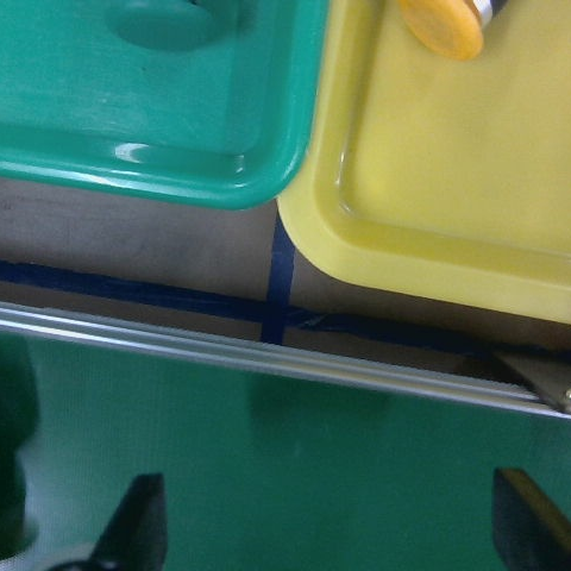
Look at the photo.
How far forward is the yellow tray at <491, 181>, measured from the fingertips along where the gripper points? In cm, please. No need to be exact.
around 8 cm

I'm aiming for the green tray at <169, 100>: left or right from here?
left

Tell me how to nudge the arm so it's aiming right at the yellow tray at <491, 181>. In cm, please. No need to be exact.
right 7 cm; up 9 cm

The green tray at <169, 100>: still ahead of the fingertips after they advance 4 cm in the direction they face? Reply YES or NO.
YES

